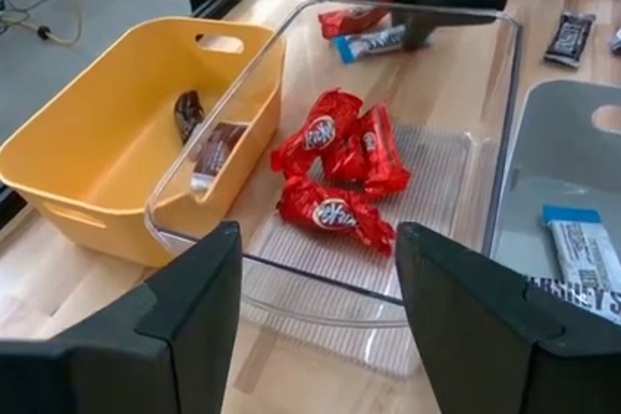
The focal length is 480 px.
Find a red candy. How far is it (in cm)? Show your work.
Location: (320, 207)
Edge pixels: (334, 231), (347, 192)
Span in pixels = sqrt((347 - 334)^2 + (231 - 192)^2) = 41 px
Real span: about 2.7 cm
Distance from the camera = focal length * real span / span in pixels = 480 * 2.7 / 41 = 31.6 cm
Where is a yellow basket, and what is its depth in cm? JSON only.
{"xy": [85, 160], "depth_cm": 37.4}
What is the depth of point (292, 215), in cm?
33.1
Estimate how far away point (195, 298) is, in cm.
6.9
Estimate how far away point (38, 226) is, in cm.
36.7
